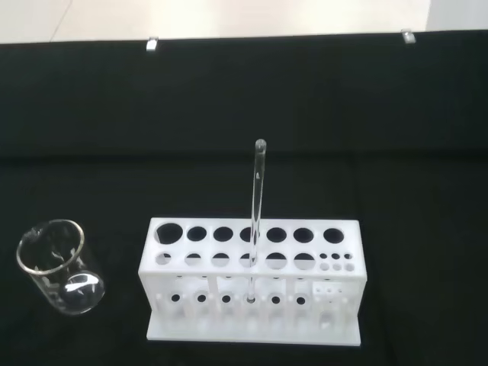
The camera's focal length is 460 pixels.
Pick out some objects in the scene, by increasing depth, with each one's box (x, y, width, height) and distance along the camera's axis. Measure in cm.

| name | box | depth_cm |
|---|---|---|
| glass stirring rod | [247, 139, 19, 164] | 36.2 |
| glass beaker | [17, 220, 87, 95] | 52.4 |
| white test tube rack | [139, 218, 228, 127] | 53.8 |
| metal clip | [401, 29, 15, 15] | 91.2 |
| metal clip | [146, 37, 13, 15] | 93.1 |

